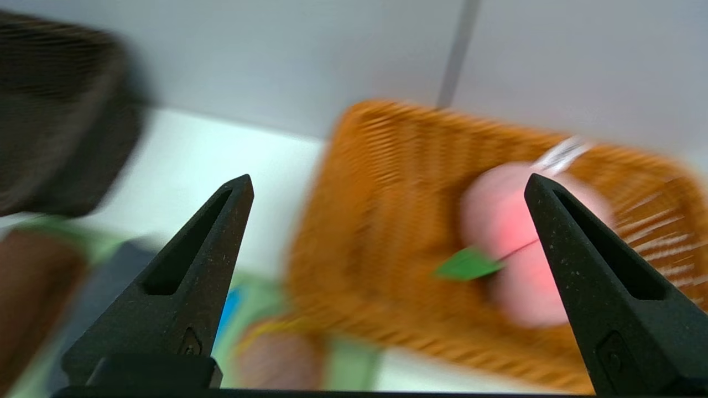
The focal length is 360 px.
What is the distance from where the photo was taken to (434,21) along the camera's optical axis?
24.7 centimetres

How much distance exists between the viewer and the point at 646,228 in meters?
0.301

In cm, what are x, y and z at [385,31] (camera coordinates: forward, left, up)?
(26.5, -2.1, 12.7)

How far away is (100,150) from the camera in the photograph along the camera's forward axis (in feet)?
1.131

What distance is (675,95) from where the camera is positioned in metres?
0.247

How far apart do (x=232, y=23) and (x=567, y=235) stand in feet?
0.995

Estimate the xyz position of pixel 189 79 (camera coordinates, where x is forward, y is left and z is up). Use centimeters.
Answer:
(38.5, 18.0, 13.4)

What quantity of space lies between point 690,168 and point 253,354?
0.397 meters

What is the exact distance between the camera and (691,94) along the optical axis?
0.244m

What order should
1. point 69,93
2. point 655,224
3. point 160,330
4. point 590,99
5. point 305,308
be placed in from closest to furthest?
1. point 160,330
2. point 305,308
3. point 590,99
4. point 655,224
5. point 69,93

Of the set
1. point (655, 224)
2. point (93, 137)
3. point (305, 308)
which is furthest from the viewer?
point (93, 137)

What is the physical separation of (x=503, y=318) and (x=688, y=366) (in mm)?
262

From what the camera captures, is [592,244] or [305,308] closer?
[592,244]

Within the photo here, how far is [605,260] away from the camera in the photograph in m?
0.093

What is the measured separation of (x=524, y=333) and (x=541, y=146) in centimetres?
15.6

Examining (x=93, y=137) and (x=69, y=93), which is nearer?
(x=93, y=137)

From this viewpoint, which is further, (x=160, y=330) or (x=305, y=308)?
(x=305, y=308)

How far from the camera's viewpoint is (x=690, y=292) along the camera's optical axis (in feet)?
0.832

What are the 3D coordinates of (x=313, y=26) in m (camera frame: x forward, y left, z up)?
(0.280, 0.034, 0.138)

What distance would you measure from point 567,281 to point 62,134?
1.224 ft

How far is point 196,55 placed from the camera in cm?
34.8

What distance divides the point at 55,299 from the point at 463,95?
1.290 ft

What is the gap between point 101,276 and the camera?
29.6cm
